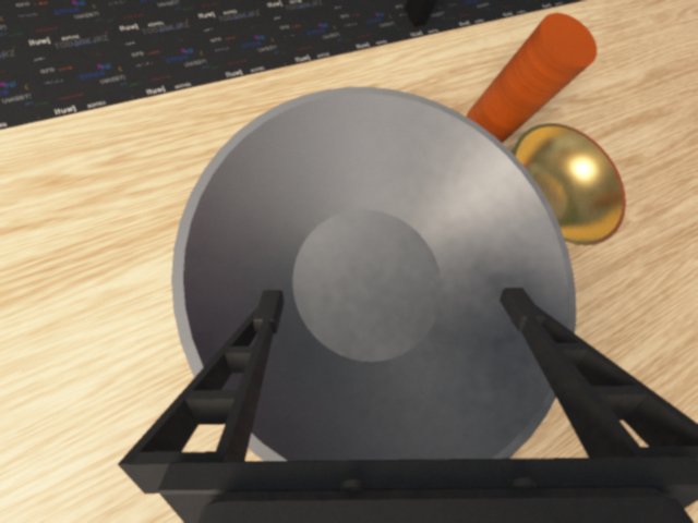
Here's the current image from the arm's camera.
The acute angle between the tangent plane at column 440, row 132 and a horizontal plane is 49°.
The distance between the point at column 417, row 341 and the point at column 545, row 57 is 18 centimeters.
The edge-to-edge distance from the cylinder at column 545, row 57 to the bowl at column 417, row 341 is 5 centimeters.
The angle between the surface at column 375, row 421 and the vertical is 43°.
